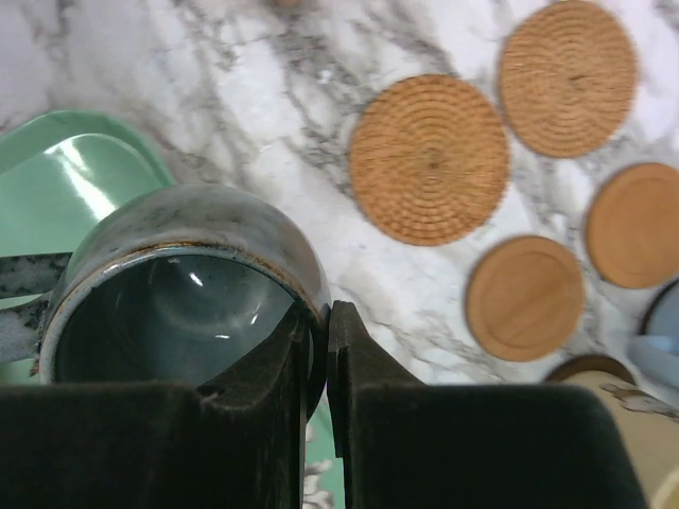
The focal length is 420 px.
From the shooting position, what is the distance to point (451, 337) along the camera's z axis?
0.960 ft

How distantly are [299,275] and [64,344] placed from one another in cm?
6.6

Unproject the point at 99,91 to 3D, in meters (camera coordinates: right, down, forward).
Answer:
(-0.139, -0.094, 0.237)

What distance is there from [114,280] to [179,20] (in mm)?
173

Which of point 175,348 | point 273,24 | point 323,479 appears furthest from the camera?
point 323,479

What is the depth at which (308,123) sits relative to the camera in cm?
25.6

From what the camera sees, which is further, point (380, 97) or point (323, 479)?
point (323, 479)

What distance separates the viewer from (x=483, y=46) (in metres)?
0.264

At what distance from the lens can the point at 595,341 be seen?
0.311 meters

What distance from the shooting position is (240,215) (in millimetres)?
124

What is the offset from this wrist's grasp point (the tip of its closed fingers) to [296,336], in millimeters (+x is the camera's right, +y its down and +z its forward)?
(-5, 2, -43)

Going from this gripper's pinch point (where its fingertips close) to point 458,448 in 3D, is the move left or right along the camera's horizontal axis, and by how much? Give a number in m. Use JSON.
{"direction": "right", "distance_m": 0.016}

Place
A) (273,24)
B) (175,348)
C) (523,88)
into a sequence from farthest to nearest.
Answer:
(523,88) > (273,24) > (175,348)

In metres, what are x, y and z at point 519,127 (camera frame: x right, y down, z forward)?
(0.116, -0.084, 0.272)

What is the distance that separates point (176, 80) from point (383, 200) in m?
0.142

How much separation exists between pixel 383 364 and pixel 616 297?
0.295 metres

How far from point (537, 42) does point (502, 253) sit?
0.137m

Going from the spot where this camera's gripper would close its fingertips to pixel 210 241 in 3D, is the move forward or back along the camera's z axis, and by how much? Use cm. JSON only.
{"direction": "back", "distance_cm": 4.0}

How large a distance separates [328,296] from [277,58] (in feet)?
0.571

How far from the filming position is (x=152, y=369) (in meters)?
0.155

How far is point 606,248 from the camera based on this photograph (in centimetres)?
29.3

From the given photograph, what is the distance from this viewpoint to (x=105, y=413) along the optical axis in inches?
1.29

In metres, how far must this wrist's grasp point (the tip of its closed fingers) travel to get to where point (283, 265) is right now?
0.037

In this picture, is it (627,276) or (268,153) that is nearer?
(268,153)

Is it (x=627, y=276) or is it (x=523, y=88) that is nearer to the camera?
(x=523, y=88)

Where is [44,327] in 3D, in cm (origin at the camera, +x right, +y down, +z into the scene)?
(-7.9, 1.9, 10.9)

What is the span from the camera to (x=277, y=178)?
0.849 ft
